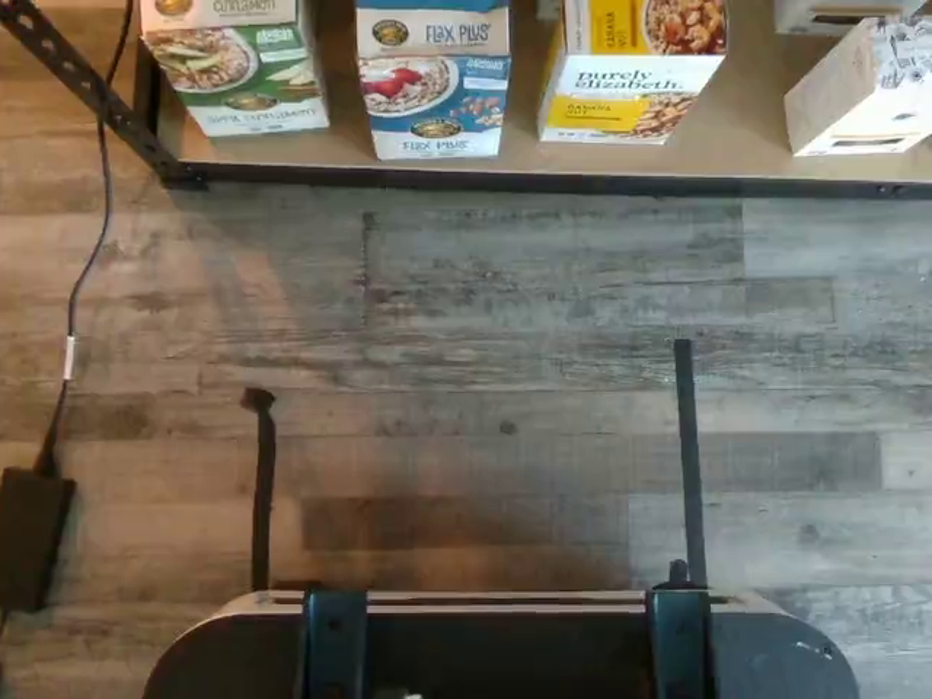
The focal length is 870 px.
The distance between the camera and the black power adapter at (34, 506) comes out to 92 cm.
